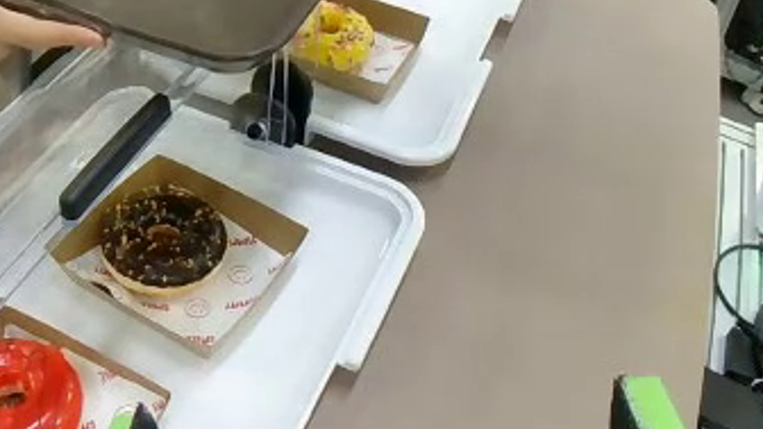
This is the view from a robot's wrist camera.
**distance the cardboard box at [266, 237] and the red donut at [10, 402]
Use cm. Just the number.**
23

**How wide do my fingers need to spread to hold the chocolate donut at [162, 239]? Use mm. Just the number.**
90

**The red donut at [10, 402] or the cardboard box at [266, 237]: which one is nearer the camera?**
red donut

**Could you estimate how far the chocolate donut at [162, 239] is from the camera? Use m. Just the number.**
0.58

